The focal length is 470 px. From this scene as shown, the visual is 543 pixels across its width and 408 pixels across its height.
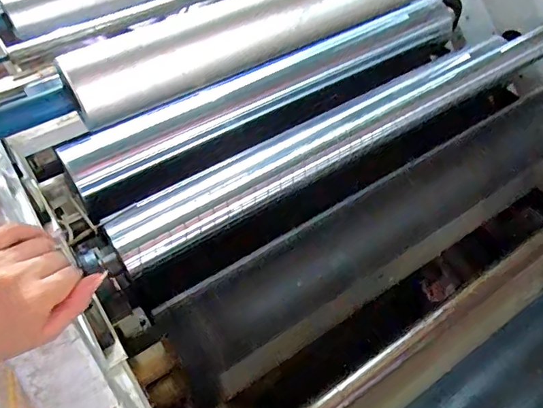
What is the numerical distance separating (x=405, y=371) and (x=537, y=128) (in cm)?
81.6

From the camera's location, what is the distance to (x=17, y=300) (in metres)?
0.33

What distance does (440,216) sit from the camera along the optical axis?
3.805ft

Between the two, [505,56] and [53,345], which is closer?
[53,345]

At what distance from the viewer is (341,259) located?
1047mm

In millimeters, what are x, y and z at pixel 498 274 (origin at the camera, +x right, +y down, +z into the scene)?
(614, 190, 1272)

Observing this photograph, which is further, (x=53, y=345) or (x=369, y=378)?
(x=369, y=378)

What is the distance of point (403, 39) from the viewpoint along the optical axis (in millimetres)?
1566

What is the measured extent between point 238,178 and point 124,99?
78.5 cm

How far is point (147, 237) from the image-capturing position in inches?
35.88

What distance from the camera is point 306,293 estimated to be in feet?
3.32

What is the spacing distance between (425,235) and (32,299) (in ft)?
3.33

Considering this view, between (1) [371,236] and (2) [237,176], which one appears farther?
(2) [237,176]

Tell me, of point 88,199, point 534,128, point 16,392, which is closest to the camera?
point 16,392

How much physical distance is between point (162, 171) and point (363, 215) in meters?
0.55

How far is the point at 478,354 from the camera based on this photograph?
0.94m

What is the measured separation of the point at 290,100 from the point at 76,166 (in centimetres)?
63.1

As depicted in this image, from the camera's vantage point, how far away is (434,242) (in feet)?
4.10

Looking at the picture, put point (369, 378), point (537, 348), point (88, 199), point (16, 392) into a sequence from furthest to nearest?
point (88, 199) → point (369, 378) → point (537, 348) → point (16, 392)

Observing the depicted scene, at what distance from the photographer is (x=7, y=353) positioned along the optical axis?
0.36 m

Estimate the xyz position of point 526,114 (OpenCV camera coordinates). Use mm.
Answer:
(761, -267, 1406)

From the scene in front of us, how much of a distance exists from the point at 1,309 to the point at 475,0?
1689mm

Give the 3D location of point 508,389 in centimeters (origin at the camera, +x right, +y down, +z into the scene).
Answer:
(44.6, 35.0, 88.4)
